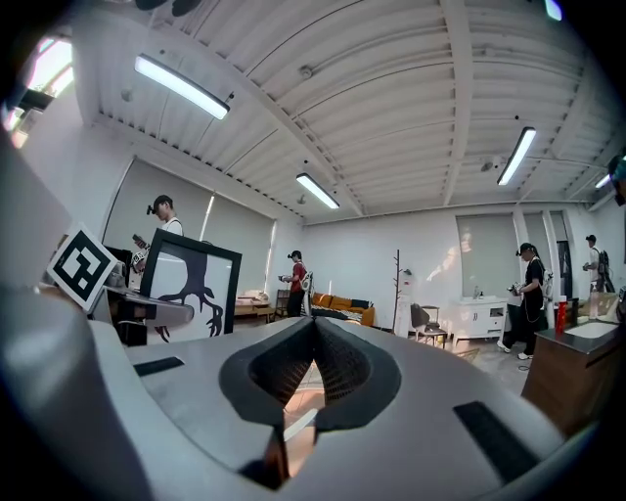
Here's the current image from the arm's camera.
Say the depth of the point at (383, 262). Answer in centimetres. Looks like 318 cm.
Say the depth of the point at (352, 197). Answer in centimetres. Looks like 304 cm.
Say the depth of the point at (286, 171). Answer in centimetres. Looks like 259 cm.
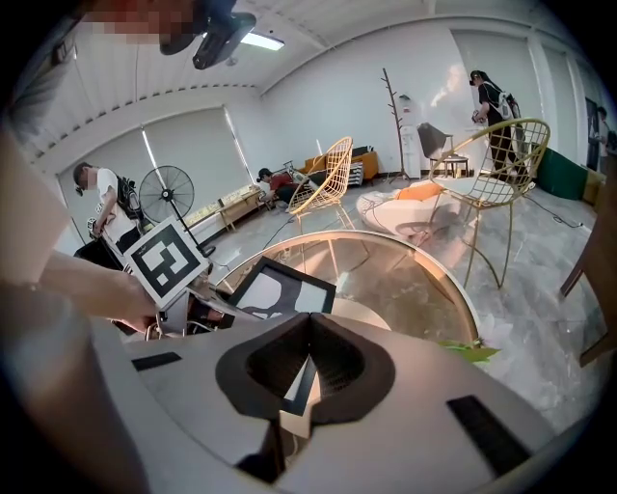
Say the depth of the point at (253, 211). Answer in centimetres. Looks like 316 cm.
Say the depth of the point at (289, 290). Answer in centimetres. Looks like 21 cm.
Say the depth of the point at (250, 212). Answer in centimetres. Looks like 311 cm.
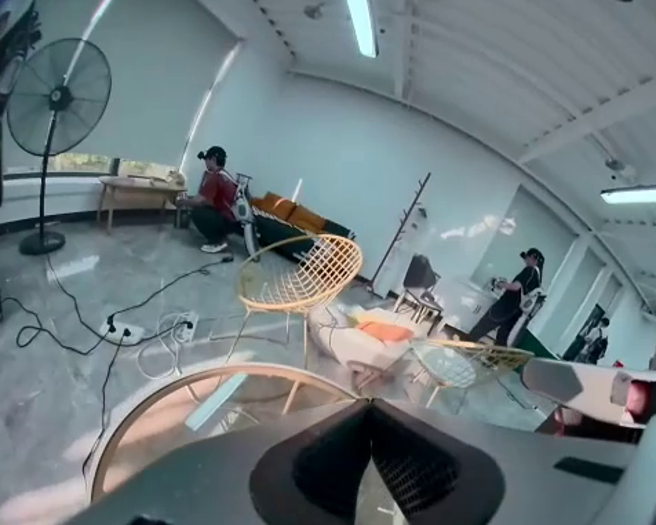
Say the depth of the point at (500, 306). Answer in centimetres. Looks like 209 cm.
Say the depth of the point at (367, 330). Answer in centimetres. Looks like 113 cm.
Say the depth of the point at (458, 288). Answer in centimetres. Looks like 242 cm.
